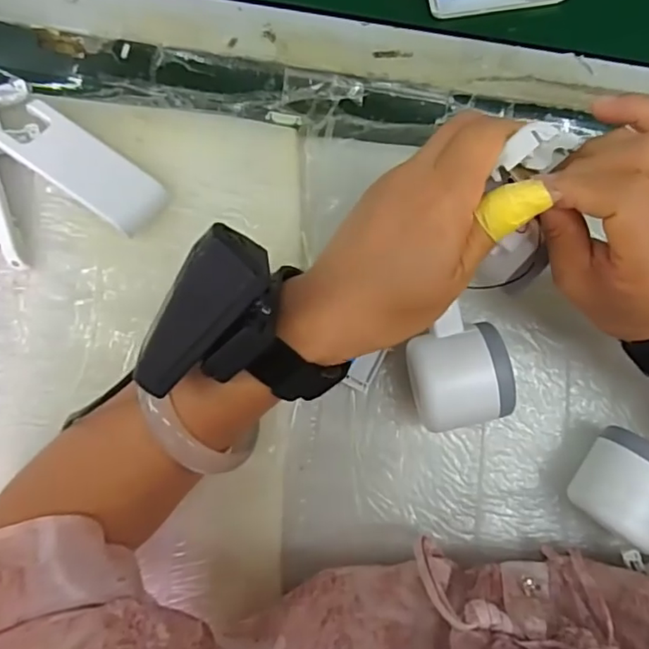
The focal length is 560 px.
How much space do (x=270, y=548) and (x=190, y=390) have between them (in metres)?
0.145

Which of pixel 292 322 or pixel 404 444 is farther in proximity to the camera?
pixel 404 444

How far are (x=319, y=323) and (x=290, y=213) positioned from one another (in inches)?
5.53

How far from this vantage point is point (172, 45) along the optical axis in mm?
384

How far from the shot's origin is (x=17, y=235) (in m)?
0.364

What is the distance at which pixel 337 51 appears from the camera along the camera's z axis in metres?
0.380

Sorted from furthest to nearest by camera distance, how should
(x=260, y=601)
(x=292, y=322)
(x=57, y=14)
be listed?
(x=57, y=14)
(x=260, y=601)
(x=292, y=322)

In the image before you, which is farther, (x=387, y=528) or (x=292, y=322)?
(x=387, y=528)

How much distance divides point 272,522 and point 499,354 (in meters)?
0.173

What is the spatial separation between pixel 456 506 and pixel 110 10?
40.2 cm

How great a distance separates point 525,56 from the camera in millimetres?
373

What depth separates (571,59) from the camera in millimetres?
373

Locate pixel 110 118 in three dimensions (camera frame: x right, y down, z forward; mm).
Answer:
(-134, -133, 367)

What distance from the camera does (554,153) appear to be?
0.795 feet

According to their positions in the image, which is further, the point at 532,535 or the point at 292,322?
the point at 532,535

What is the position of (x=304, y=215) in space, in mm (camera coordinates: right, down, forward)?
(-12, -72, 367)

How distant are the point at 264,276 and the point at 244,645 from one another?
0.176 metres

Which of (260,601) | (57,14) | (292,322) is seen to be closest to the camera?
(292,322)

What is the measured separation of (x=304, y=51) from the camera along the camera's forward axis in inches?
15.02

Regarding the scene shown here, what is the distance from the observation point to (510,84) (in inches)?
14.63

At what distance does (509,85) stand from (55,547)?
373 mm

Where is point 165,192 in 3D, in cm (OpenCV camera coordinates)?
(-9.9, -8.5, 36.4)

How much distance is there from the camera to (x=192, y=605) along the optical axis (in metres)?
0.350
